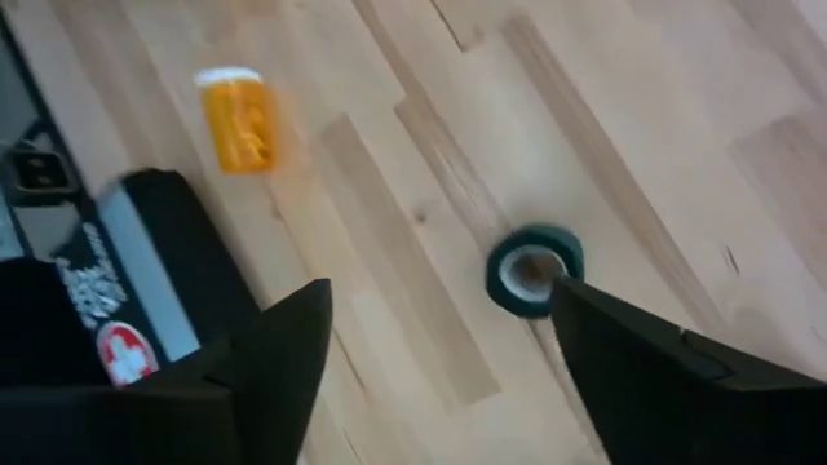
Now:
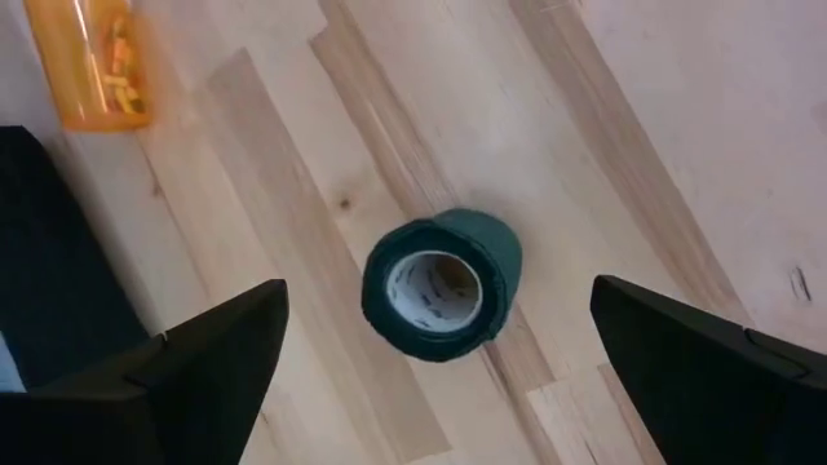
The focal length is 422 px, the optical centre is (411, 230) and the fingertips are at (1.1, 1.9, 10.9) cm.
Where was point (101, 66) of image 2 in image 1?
[242, 127]
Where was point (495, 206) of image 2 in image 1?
[528, 215]
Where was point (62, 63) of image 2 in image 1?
[220, 127]
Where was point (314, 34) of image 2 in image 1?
[397, 102]
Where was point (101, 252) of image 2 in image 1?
[234, 260]
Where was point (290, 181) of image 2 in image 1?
[380, 204]
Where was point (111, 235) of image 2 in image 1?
[239, 248]
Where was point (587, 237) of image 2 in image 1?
[591, 234]
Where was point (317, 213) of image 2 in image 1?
[400, 226]
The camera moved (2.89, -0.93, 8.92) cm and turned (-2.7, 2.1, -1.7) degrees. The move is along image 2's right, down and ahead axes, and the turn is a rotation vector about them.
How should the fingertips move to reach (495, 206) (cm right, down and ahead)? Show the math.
Match in image 1: (528, 215)
Lens distortion: small
Without the rotation = (528, 215) rotated by (2.7, -2.1, 1.7) degrees = (512, 199)
Parallax in x = 512 − 495 = 17 px
Pixels from centre = 512 − 411 = 101 px
Depth = (focal length × move right − pixels from centre × move ahead) / parallax = (422 × 2.89 − 101 × 8.92) / 17 = (1219.58 − 900.92) / 17 = 318.66 / 17 = 18.7 cm
Right of the camera = (x − centre x) × depth / focal length = (495 − 411) × 18.7 / 422 = 3.7 cm
Down from the camera = (y − centre y) × depth / focal length = (206 − 230) × 18.7 / 422 = -1.1 cm
Offset = (right, down, depth) − fingertips = (3.7, -1.1, 18.7) − (1.1, 1.9, 10.9) = (2.6, -3.0, 7.8) cm
Would the fingertips close on that exact spot? no
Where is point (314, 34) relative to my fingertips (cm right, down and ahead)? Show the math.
Match in image 1: (397, 102)
Lens distortion: small
Without the rotation = (397, 102) rotated by (2.7, -2.1, 1.7) degrees = (385, 79)
Parallax in x = 385 − 314 = 71 px
Pixels from centre = 385 − 411 = -26 px
Depth = (focal length × move right − pixels from centre × move ahead) / parallax = (422 × 2.89 − (-26) × 8.92) / 71 = (1219.58 − (-231.92)) / 71 = 1451.5 / 71 = 20.4 cm
Right of the camera = (x − centre x) × depth / focal length = (314 − 411) × 20.4 / 422 = -4.7 cm
Down from the camera = (y − centre y) × depth / focal length = (34 − 230) × 20.4 / 422 = -9.5 cm
Offset = (right, down, depth) − fingertips = (-4.7, -9.5, 20.4) − (1.1, 1.9, 10.9) = (-5.8, -11.4, 9.5) cm
Would the fingertips close on that exact spot? no
